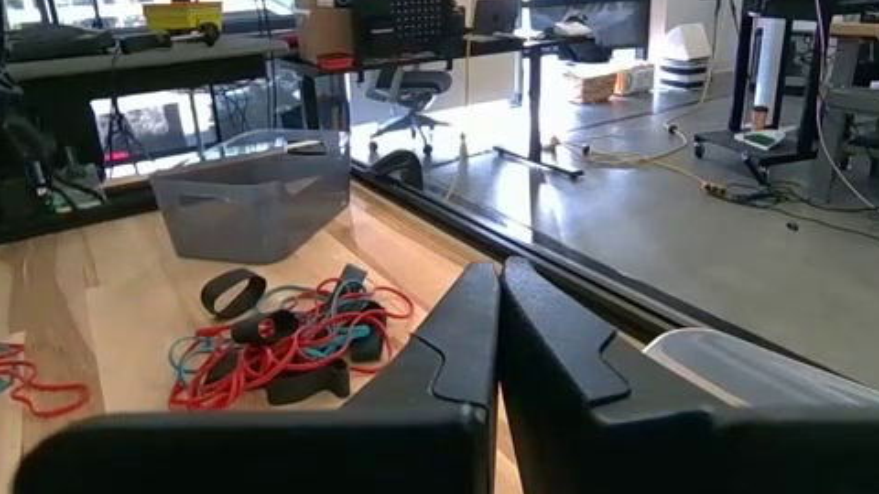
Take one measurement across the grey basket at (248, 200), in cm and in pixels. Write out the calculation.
Physical size ≈ 19.2 cm
Edge pixels: (156, 196), (347, 196)
Size in pixels = 347 - 156 = 191 px
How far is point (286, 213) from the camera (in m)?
0.55
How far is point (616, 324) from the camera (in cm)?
43.5
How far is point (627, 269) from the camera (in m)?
2.35
